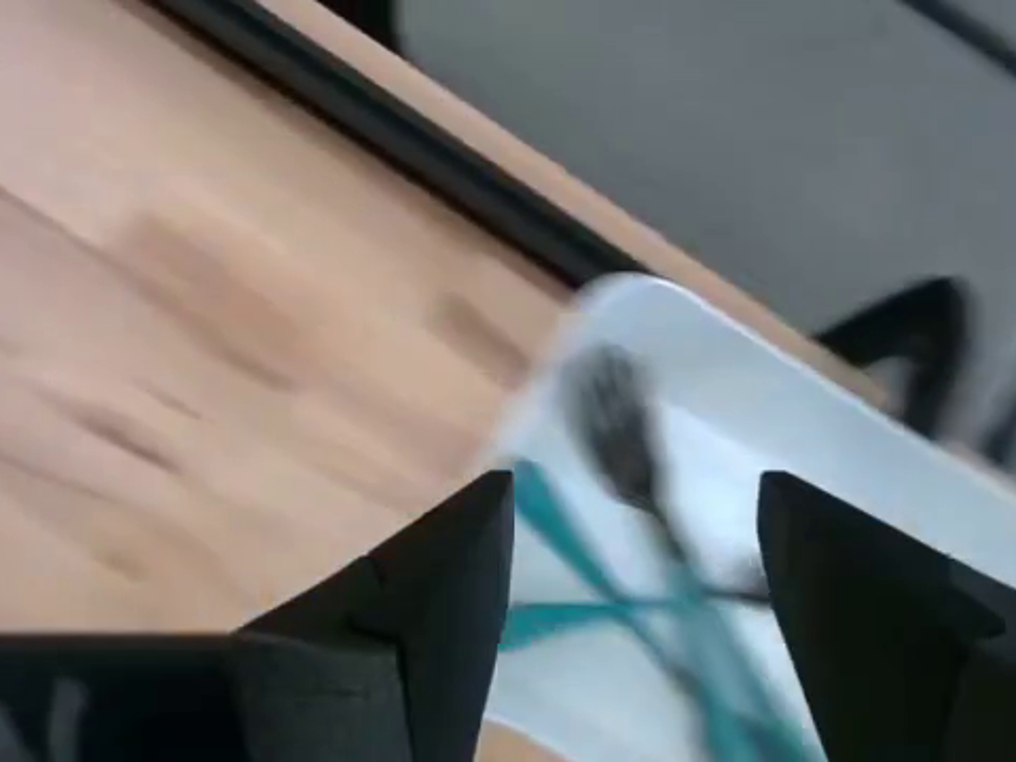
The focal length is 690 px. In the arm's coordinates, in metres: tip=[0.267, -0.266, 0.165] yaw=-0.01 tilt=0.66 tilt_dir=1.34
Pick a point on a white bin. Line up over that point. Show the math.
White bin: pixel (883, 458)
Where the gripper would land: (534, 549)
Gap right in the picture ≈ 0.112 m
Gap up in the picture ≈ 0.028 m
Picture right, in the arm's axes = (cos(yaw), sin(yaw)) = (cos(-0.01), sin(-0.01)) = (1.000, -0.010)
Picture up, in the arm's axes = (-sin(yaw), cos(yaw)) = (0.010, 1.000)
Move = gap right × picture right + gap up × picture up = 0.112 × (1.000, -0.010) + 0.028 × (0.010, 1.000) = (0.112, 0.027) m
Goal = tip + move = (0.267, -0.266) + (0.112, 0.027) = (0.379, -0.239) m
Distance to move = √(0.112² + 0.027²) = 0.115 m
Already lined up (within 0.02 m)? 0.115 ≥ 0.02, so no
